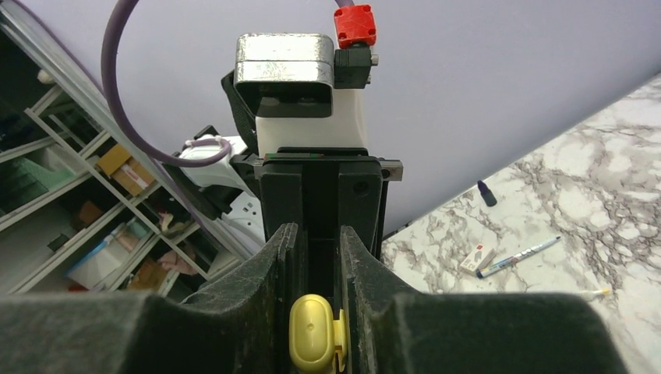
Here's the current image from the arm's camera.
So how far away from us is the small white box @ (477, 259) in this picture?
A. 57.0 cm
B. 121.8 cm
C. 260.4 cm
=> A
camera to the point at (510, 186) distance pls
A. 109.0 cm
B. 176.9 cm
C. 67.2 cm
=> C
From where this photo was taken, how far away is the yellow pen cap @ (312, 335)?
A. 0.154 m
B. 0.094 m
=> B
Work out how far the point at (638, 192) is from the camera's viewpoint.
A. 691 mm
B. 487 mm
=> B
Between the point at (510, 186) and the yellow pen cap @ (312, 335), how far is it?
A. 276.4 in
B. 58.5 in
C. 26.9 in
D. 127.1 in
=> C
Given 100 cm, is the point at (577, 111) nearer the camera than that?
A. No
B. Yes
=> B
